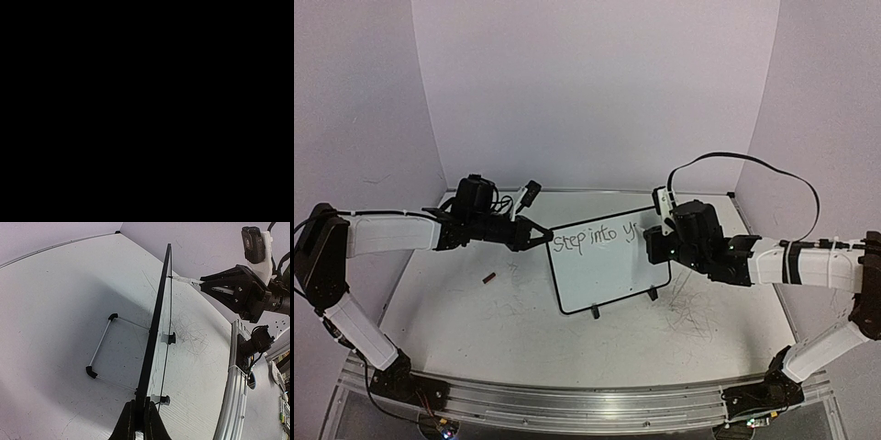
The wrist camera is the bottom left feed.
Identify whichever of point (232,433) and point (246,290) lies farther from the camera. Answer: point (232,433)
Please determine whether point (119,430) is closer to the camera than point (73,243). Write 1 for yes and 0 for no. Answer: 1
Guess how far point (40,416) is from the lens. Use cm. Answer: 18.4 centimetres
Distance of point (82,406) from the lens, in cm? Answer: 22.8 centimetres
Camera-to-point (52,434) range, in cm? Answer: 17.8 centimetres
